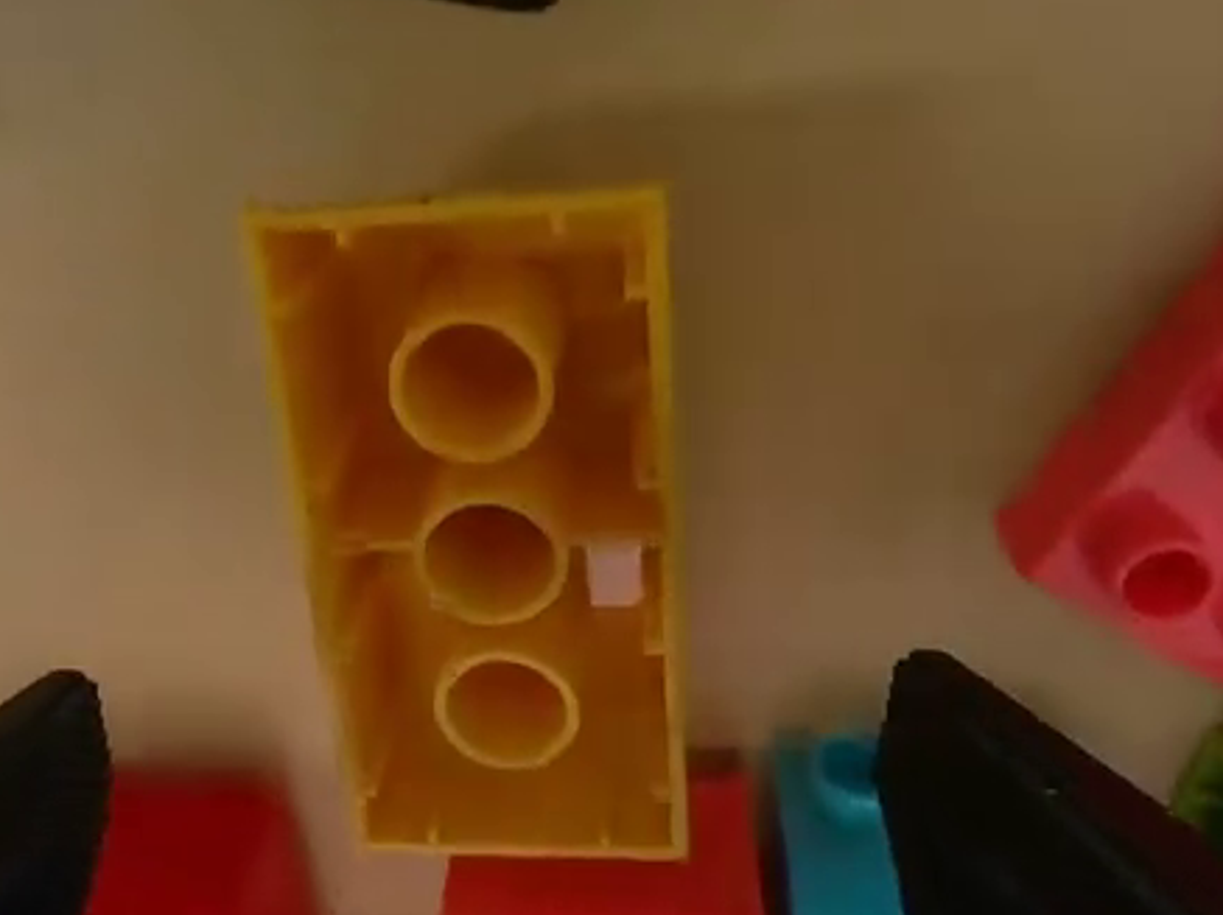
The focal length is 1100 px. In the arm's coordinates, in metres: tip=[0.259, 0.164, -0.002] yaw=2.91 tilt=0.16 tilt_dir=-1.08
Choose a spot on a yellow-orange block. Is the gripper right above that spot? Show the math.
Yellow-orange block: pixel (491, 524)
Spot straight below the gripper: (492, 679)
Error right in the image ≈ 0.000 m
Error up in the image ≈ 0.013 m
Image right, in the arm's axes = (cos(yaw), sin(yaw)) = (cos(2.91), sin(2.91)) = (-0.973, 0.230)
Image up, in the arm's axes = (-sin(yaw), cos(yaw)) = (-0.230, -0.973)
Move = error right × image right + error up × image up = 0.000 × (-0.973, 0.230) + 0.013 × (-0.230, -0.973) = (-0.003, -0.013) m
Goal = tip + move = (0.259, 0.164) + (-0.003, -0.013) = (0.256, 0.151) m
Length of the move = √((-0.003)² + (-0.013)²) = 0.013 m
Lined up (within 0.02 m)? 0.013 < 0.02, so yes
